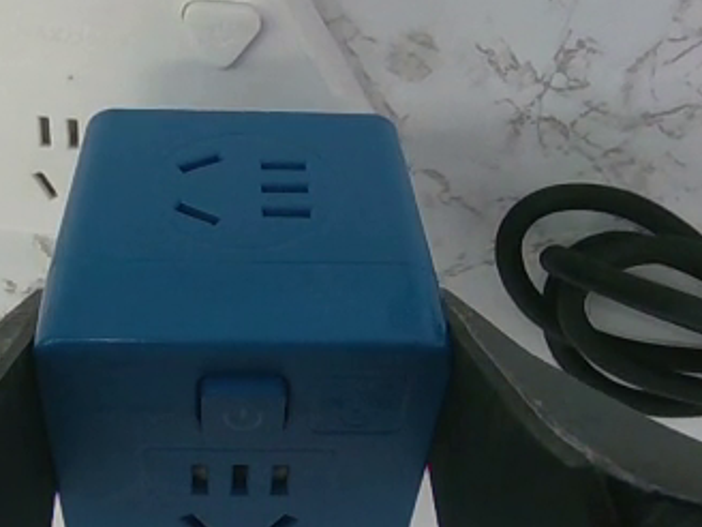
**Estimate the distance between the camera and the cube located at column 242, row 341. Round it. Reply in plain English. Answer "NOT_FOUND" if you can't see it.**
It's roughly 12 centimetres from the lens.

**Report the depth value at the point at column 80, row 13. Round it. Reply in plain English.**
I'd estimate 16 centimetres.

